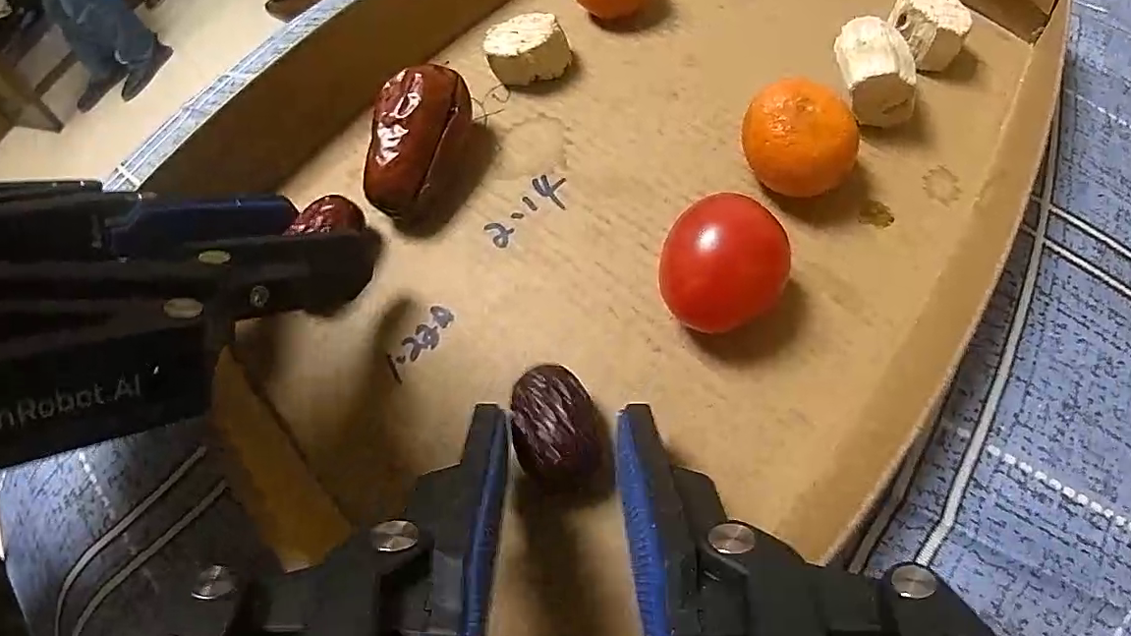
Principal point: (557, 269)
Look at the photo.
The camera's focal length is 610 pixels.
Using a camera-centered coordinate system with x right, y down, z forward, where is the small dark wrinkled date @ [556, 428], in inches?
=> [0.0, 1.3, 4.6]
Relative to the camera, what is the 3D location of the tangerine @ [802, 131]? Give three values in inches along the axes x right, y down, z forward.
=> [2.4, -1.3, 5.4]
